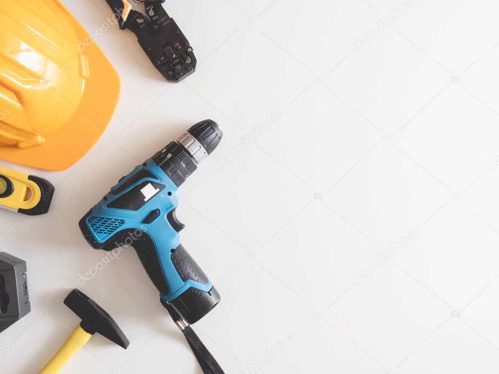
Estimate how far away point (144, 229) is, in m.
0.66
